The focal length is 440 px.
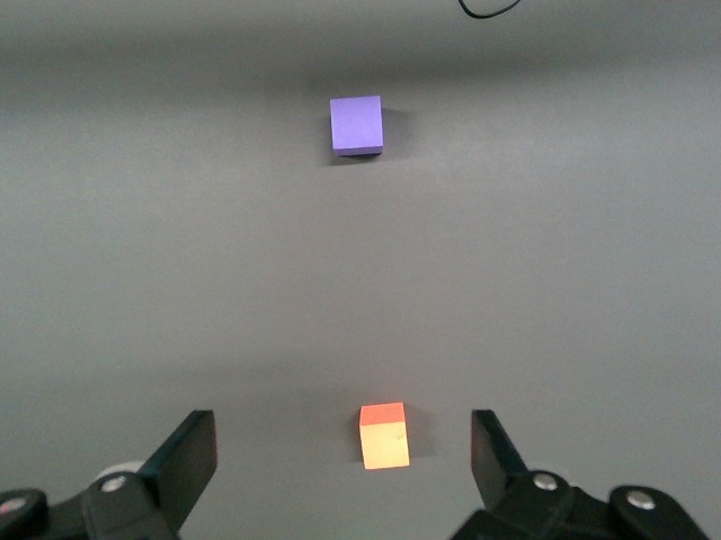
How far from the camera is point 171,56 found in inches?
22.79

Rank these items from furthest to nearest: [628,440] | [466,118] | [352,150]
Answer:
1. [628,440]
2. [466,118]
3. [352,150]

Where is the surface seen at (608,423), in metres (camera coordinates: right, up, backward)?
(0.351, -0.218, -0.619)

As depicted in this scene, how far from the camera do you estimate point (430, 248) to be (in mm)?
598

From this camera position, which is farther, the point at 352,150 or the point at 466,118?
the point at 466,118

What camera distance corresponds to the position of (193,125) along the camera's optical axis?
0.589m

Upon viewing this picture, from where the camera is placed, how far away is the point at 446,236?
1.954 ft

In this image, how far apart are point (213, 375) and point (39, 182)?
36.4 cm

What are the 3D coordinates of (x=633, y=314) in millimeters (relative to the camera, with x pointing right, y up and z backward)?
(374, -59, -599)

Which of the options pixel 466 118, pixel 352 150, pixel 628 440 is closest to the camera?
pixel 352 150

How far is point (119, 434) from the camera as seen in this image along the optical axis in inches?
25.47

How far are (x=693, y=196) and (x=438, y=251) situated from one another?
0.346 m

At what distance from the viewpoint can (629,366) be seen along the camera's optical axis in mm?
608

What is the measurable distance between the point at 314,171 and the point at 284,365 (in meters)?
0.276

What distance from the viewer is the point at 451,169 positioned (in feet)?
1.918

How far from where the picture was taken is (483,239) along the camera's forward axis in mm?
594

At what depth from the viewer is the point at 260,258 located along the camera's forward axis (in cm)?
60.8

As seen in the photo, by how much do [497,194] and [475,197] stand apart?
1.14 inches

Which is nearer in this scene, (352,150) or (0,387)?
(352,150)

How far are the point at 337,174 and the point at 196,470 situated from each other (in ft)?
1.620

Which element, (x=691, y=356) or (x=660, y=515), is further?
(x=691, y=356)

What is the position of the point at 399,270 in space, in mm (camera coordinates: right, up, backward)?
(49, 2, -603)

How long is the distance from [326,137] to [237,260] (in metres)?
0.209
